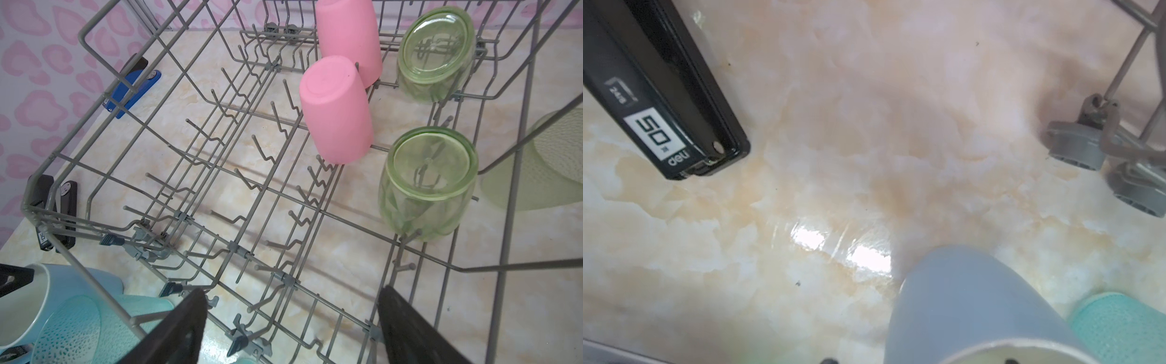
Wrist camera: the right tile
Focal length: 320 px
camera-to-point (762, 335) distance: 20 cm
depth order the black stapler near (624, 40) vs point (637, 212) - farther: Point (637, 212)
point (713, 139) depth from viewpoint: 16 cm
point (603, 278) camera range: 20 cm
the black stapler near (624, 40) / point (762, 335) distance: 16 cm
